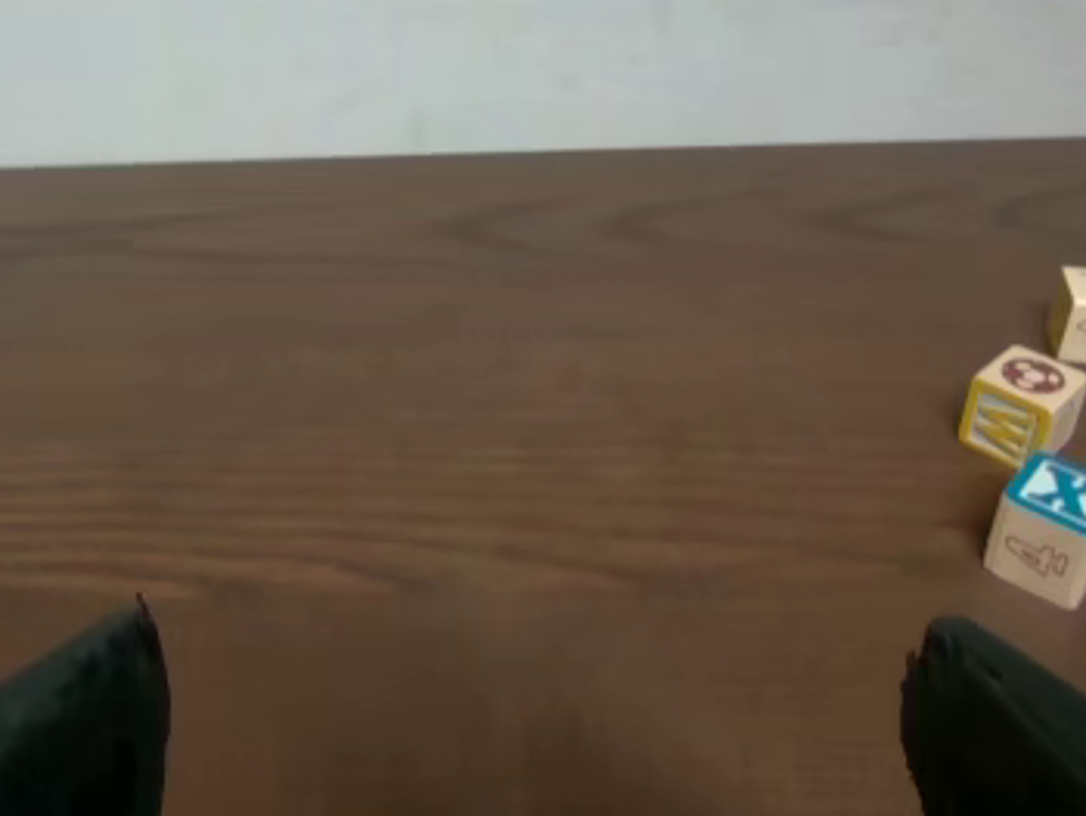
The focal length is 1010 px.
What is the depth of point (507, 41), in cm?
57.4
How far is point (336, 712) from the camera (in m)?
0.28
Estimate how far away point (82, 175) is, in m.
0.60
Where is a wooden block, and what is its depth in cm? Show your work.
Position in the image: (1022, 401)
Edges: (1001, 457), (1044, 354)
Span in the image = √((1044 - 1001)² + (457 - 354)²) = 112 px
Physical span ≈ 4.0 cm
Distance = focal length × physical span / span in the image = 1010 × 4.0 / 112 = 36.1 cm
